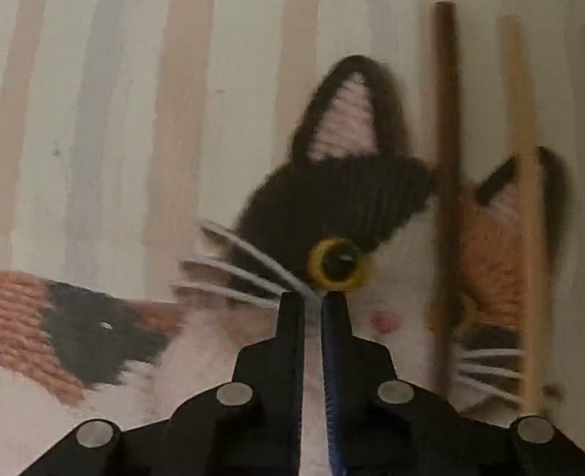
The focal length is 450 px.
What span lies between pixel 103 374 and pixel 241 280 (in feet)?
0.19

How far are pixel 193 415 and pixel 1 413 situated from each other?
0.12 meters

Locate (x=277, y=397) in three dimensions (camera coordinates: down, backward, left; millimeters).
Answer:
(31, -85, 3)

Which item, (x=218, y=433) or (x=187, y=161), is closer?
(x=218, y=433)

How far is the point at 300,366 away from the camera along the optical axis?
96 millimetres

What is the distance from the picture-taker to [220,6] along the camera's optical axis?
0.13 meters

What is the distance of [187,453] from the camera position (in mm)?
66

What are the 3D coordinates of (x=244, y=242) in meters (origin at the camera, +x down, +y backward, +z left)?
(0.001, -0.133, 0.014)

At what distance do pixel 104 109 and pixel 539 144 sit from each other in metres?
0.14

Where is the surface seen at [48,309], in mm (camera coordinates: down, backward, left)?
(26, -133, 81)

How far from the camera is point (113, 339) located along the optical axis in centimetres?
13.4

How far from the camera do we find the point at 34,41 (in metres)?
0.13

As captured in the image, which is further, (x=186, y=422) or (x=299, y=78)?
(x=299, y=78)

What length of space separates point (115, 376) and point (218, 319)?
41 millimetres

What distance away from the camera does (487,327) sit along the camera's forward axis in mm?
134

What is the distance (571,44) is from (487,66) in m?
0.04

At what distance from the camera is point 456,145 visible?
0.13 metres

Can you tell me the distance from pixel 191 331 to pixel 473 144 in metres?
0.11

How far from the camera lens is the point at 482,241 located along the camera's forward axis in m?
0.13

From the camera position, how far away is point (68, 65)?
0.430ft

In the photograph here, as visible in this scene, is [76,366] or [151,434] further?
[76,366]
